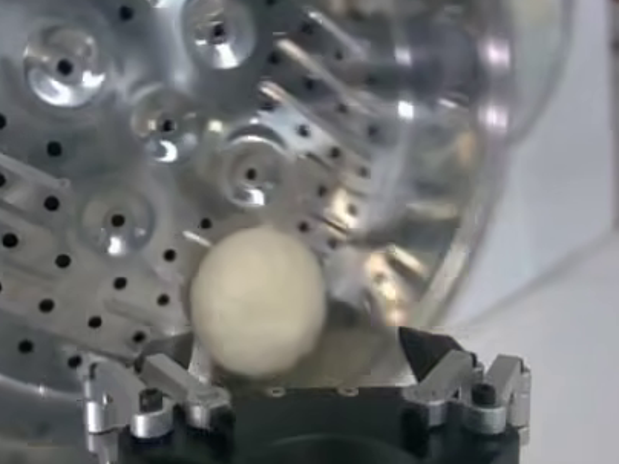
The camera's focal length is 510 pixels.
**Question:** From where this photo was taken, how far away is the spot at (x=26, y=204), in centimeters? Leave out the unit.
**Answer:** 22.4

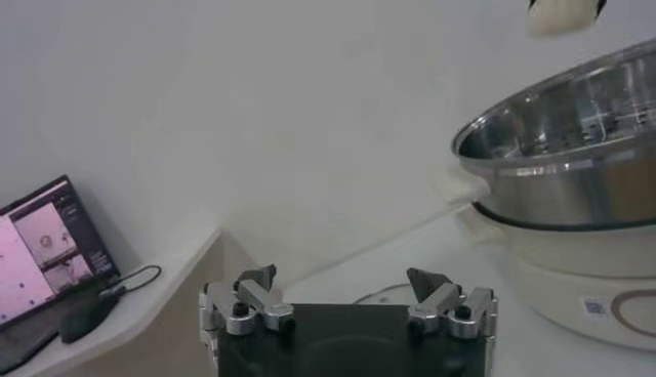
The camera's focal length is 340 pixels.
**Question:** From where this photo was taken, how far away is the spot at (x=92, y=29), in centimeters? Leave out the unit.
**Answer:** 67.2

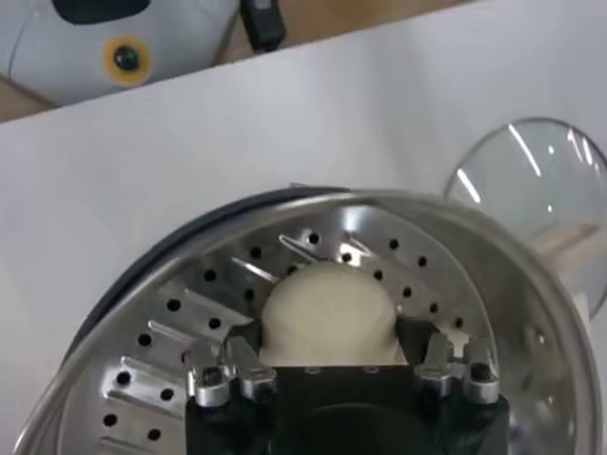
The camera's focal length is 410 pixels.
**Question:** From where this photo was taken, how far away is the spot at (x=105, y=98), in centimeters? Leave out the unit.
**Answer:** 35.0

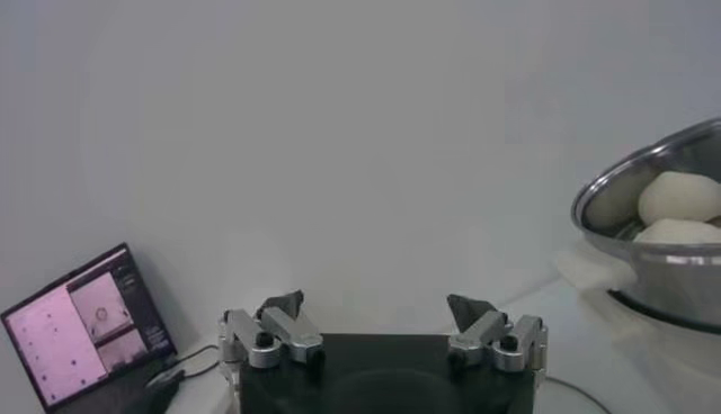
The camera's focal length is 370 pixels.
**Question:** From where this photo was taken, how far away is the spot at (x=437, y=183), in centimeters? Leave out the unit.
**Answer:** 67.4

